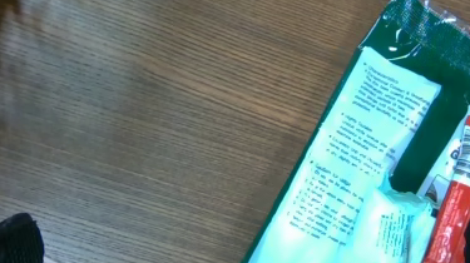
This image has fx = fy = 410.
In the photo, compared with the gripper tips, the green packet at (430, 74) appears higher.
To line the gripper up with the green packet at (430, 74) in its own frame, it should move 10.6 cm to the right and 2.5 cm down.
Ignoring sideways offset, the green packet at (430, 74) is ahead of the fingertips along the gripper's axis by 15.5 cm.
